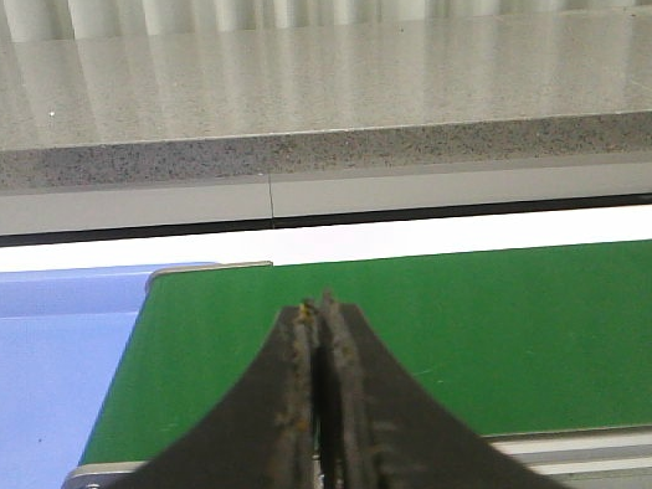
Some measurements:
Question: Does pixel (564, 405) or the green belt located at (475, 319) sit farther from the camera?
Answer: The green belt located at (475, 319), it's more distant.

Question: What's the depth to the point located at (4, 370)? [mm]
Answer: 412 mm.

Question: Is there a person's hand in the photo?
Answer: No, there isn't.

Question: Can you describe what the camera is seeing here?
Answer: A dark, blurry gripper reaches in from the bottom over a flat green surface with metallic edging. To the left is a pale blue area, and behind the green surface is a white strip. Further back, a speckled greyish-beige slab runs across the view above a pale panel.

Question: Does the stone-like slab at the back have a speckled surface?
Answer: Yes, it has a speckled surface.

